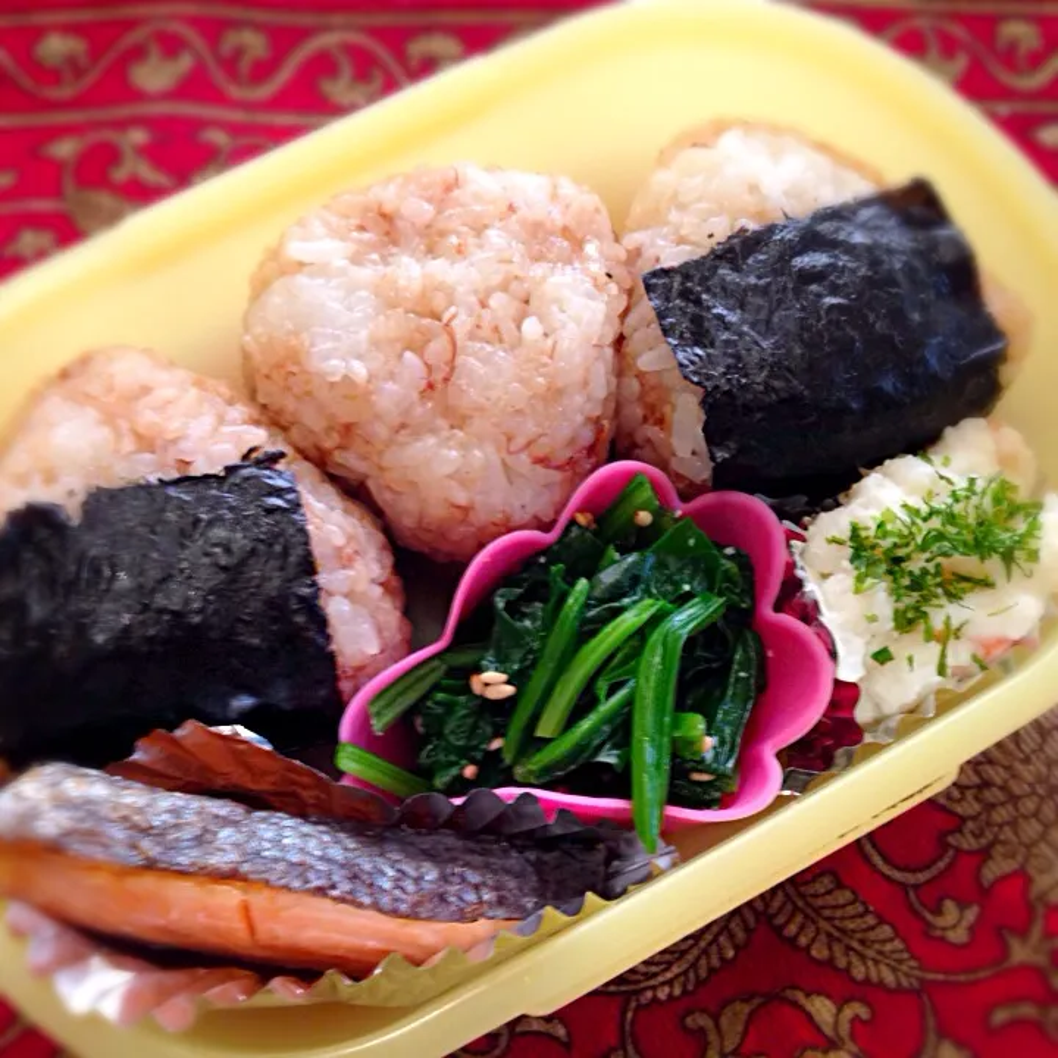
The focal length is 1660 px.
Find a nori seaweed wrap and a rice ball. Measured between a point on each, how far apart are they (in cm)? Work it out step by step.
Nori seaweed wrap: at (832, 341), depth ≈ 23.6 cm
Rice ball: at (445, 347), depth ≈ 23.2 cm
Offset across the image ≈ 5.5 cm
Depth offset = 23.6 - 23.2 = 0.4 cm
Straight-line distance = √(offset across the image² + depth offset²) = √(5.5² + 0.4²) = 5.5 cm
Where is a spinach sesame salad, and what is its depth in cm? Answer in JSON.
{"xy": [592, 673], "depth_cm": 22.9}
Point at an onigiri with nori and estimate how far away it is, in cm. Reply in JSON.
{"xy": [701, 224], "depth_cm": 24.4}
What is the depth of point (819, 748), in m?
0.23
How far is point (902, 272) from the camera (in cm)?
24.1
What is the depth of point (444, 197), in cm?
23.9
